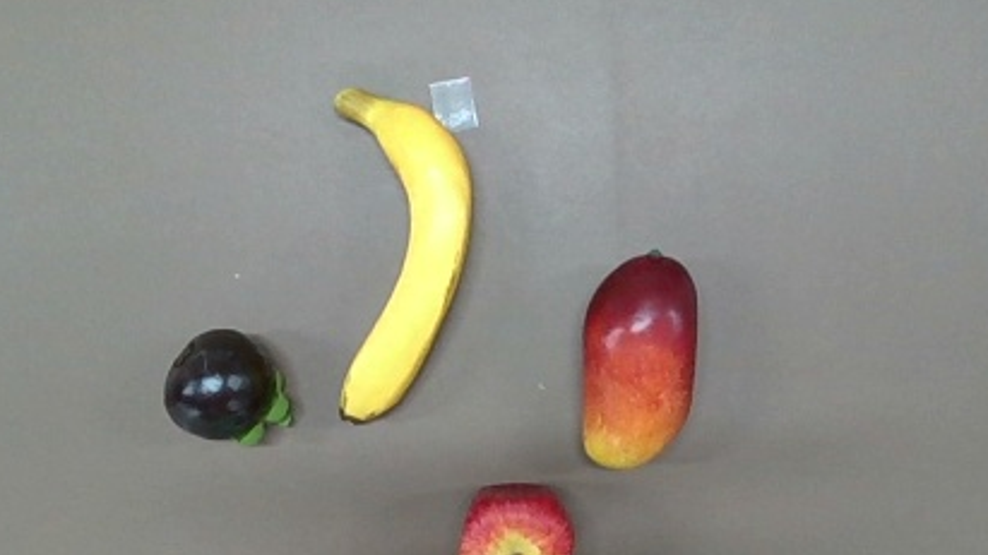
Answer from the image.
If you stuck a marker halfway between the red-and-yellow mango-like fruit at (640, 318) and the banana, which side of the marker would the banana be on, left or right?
left
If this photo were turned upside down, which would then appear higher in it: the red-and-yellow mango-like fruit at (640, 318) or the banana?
the red-and-yellow mango-like fruit
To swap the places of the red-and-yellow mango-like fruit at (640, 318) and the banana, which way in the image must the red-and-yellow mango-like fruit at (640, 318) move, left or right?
left
